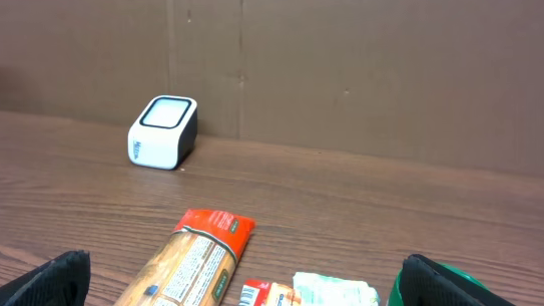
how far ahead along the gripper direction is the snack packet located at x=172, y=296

4.6 in

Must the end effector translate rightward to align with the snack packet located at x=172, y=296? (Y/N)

N

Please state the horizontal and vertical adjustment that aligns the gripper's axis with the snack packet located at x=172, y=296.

2.4 in to the left; 5.7 in down

